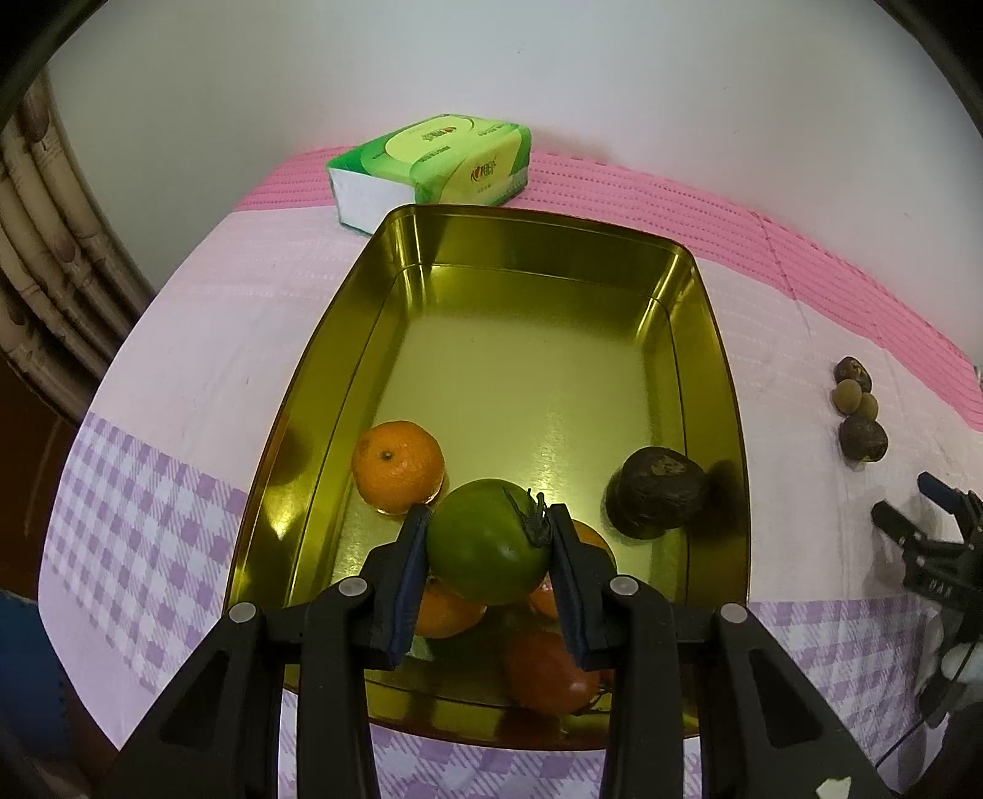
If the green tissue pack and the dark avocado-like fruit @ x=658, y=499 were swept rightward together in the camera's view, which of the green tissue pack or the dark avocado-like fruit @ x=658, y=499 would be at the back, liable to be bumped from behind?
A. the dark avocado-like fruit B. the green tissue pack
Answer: B
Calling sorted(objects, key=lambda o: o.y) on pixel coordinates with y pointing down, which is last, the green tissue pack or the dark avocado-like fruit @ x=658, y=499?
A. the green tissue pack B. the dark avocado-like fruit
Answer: B
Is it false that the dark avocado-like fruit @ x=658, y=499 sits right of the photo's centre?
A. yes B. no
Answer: B
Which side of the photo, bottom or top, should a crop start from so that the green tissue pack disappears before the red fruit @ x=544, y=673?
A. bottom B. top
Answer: B
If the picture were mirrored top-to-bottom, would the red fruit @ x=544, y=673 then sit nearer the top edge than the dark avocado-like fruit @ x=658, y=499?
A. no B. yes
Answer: B
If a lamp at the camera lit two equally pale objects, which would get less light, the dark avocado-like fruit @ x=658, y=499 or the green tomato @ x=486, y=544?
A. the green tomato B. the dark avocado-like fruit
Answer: B
